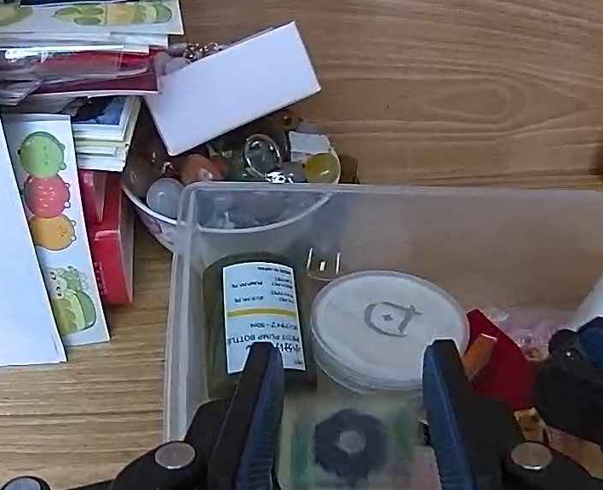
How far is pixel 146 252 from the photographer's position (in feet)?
0.895

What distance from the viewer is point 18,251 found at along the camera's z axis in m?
0.176

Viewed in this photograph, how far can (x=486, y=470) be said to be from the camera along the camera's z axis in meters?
0.075

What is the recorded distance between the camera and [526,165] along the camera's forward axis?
37.6 centimetres

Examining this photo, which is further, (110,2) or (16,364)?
(16,364)

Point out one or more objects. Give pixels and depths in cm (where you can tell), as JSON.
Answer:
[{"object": "clear plastic box", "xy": [185, 356]}, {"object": "dark green bottle", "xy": [254, 314], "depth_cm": 18.7}, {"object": "round white tub", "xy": [386, 326], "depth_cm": 20.3}, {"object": "tile", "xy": [347, 445]}]

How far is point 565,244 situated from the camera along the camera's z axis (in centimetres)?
24.3

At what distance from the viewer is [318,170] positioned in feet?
0.813

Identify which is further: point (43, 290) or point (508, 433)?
point (43, 290)

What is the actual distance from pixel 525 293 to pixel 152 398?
19.8cm

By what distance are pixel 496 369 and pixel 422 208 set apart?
7.5 cm

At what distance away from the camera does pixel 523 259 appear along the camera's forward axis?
0.248 m

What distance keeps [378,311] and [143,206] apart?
0.109 m

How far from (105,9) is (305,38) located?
13.8 cm

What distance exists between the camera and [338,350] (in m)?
0.192

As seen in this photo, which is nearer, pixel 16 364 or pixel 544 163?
pixel 16 364

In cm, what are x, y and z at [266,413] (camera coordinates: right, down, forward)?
(-0.8, 3.4, 10.3)

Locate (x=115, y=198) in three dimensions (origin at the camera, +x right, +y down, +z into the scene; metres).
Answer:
(-0.080, -0.019, 0.215)
